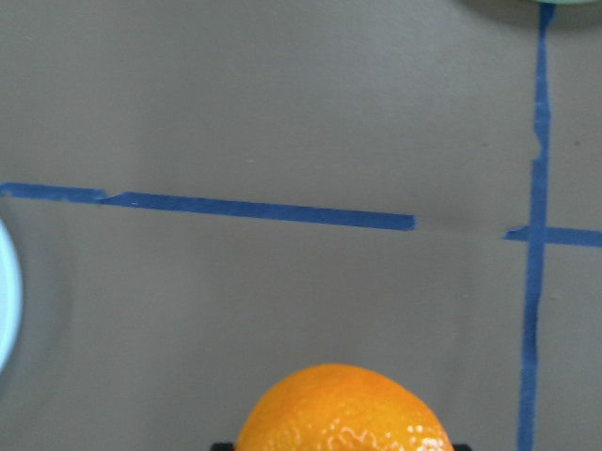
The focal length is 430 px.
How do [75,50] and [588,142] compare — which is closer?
[588,142]

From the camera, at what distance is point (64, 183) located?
283 millimetres

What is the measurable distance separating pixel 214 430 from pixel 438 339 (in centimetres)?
14.9

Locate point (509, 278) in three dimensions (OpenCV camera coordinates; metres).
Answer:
(0.126, 0.033, 0.264)

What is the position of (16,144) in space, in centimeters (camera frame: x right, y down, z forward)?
(-18.8, -5.3, 28.6)

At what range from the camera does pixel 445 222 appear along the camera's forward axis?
26.8cm

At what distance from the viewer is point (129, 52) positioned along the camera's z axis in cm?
28.5

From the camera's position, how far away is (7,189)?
284 mm

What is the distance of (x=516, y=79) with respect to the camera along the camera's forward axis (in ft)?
0.886

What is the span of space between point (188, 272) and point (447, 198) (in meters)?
0.168

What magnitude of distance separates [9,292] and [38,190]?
0.220 ft

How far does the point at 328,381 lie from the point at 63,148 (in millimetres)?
230

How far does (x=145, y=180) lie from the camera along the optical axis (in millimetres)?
280

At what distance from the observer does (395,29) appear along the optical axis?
276 mm

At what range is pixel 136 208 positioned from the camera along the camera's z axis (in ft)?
0.915

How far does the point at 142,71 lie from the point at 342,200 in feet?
0.510

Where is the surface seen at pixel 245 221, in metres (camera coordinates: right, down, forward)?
(-0.036, -0.002, 0.275)

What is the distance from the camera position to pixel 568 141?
266 millimetres

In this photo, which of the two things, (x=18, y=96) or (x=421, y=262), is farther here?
(x=18, y=96)

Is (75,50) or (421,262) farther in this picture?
(75,50)

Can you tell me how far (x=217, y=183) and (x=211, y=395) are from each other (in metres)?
0.132
